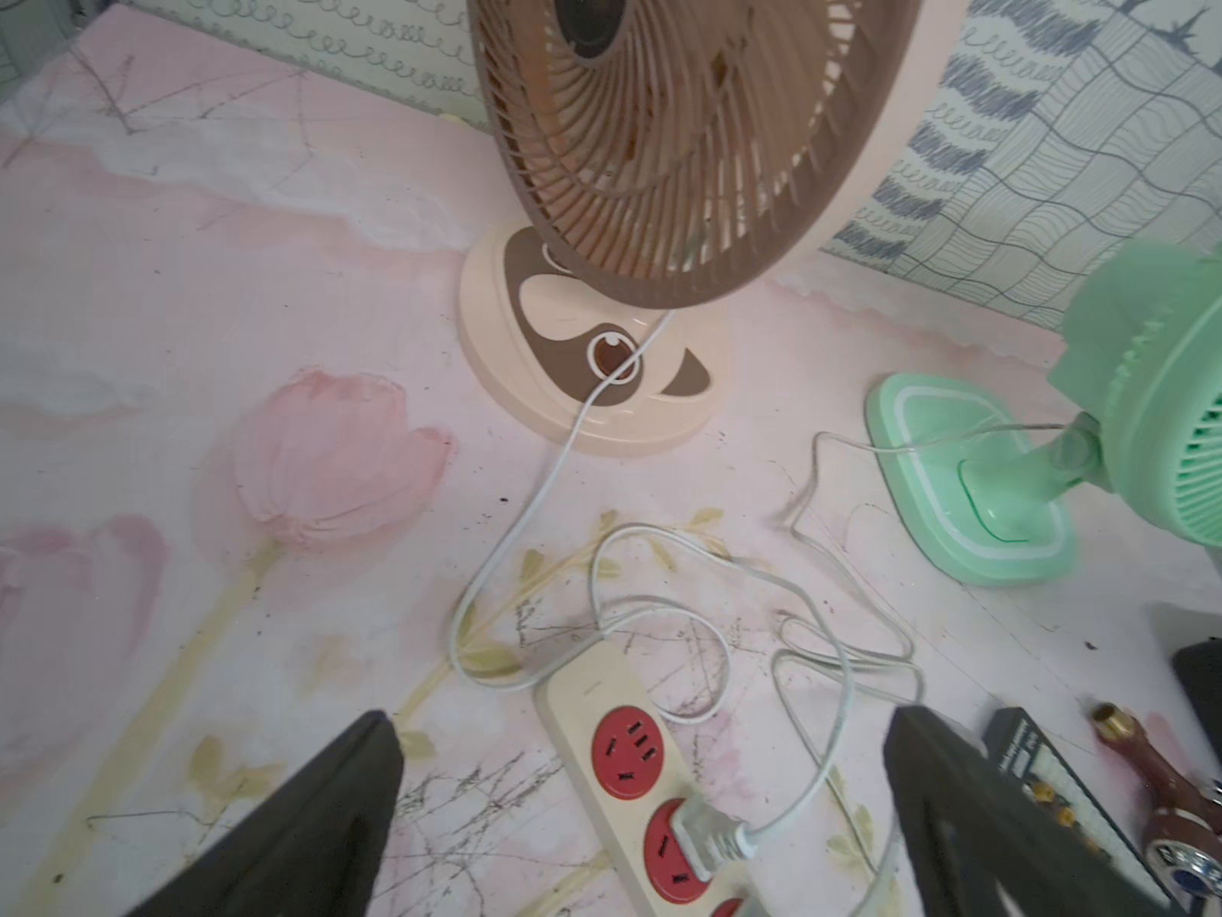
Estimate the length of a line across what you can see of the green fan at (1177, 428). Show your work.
Real size ≈ 19.1 cm
Edge pixels: (1115, 256), (1219, 545)
Size in the image = √((1219 − 1115)² + (545 − 256)²) = 307 px
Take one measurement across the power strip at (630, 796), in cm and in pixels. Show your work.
Real size ≈ 5.0 cm
Edge pixels: (592, 818), (686, 766)
Size in the image = √((686 − 592)² + (818 − 766)²) = 107 px
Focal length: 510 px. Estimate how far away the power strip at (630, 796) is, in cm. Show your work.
Distance = focal length × real size ÷ size in the image = 510 × 5.0 ÷ 107 = 23.8 cm
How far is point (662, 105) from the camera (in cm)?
19.9
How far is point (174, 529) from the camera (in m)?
0.253
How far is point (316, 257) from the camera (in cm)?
35.5
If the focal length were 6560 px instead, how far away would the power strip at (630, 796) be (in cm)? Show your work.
Distance = focal length × real size ÷ size in the image = 6560 × 5.0 ÷ 107 = 306.5 cm
